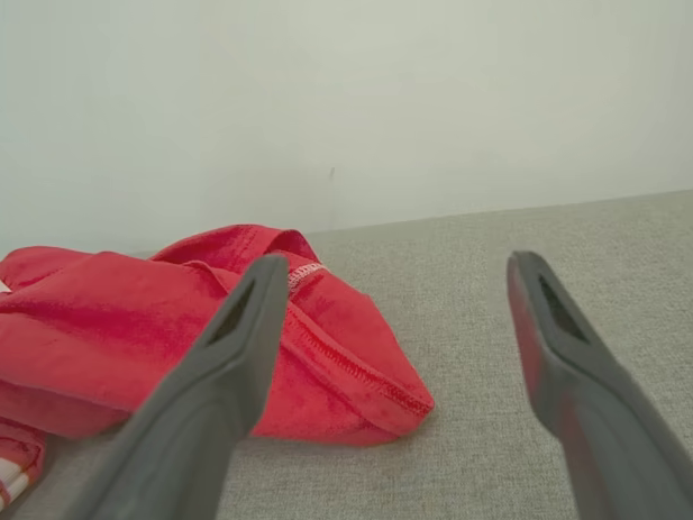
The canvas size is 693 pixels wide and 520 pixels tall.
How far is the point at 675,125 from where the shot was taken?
562mm

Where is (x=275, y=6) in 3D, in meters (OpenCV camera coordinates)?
(-0.074, -0.270, 0.594)

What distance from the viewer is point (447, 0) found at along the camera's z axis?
0.56 meters

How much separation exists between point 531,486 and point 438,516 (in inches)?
1.57

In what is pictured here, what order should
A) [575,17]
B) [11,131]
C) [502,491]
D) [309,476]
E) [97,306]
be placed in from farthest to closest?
[11,131] → [575,17] → [97,306] → [309,476] → [502,491]

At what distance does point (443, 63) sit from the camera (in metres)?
0.58

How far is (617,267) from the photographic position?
1.099 ft

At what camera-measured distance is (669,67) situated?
54.0cm

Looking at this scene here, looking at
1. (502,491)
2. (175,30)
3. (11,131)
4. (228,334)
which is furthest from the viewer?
(11,131)

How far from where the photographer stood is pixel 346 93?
619mm

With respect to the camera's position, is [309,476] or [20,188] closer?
[309,476]

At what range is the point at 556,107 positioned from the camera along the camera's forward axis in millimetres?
579

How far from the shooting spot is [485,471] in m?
0.23

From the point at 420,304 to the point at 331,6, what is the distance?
1.273 ft

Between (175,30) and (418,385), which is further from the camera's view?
(175,30)

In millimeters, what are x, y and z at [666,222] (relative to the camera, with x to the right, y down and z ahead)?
(237, -28, 379)

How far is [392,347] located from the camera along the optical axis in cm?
27.5

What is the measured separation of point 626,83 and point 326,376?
499mm

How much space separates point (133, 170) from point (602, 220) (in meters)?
0.55

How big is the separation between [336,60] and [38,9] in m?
0.34

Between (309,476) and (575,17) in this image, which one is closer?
(309,476)

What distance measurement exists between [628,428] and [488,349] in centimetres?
22.6

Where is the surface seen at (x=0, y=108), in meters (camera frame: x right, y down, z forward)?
(-0.410, -0.182, 0.702)
